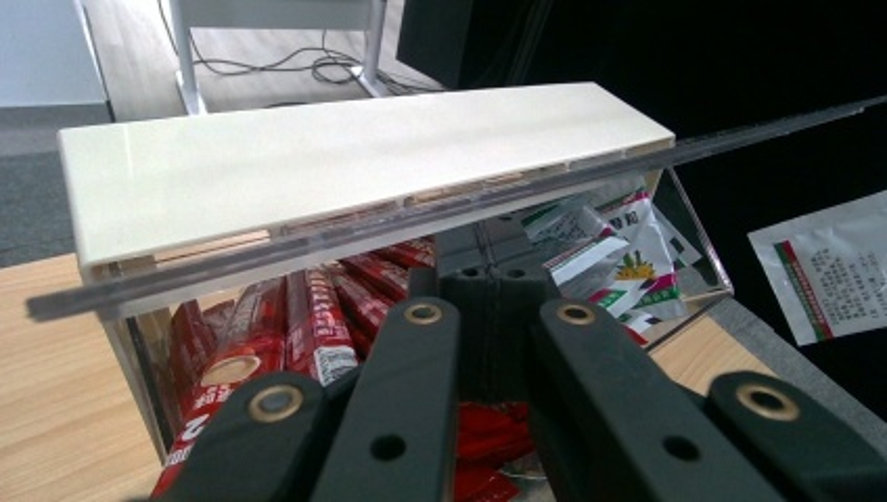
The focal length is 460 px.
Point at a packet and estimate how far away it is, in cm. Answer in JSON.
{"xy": [821, 252], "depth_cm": 23.1}
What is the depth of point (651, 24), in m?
1.251
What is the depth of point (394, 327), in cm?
7.6
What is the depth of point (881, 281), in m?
0.220
